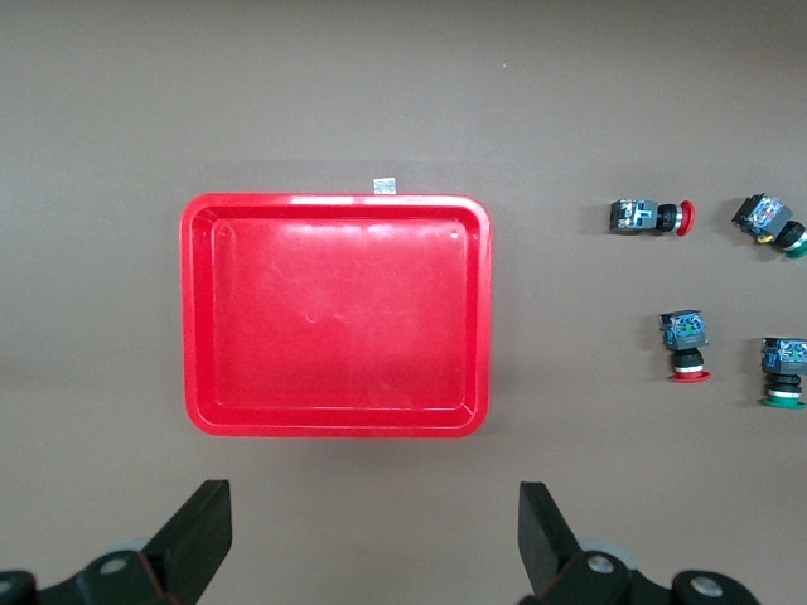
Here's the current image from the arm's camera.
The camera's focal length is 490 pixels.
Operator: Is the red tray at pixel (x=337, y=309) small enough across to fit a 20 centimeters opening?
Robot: no
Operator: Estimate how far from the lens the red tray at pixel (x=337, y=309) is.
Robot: Somewhere near 55.3 centimeters.
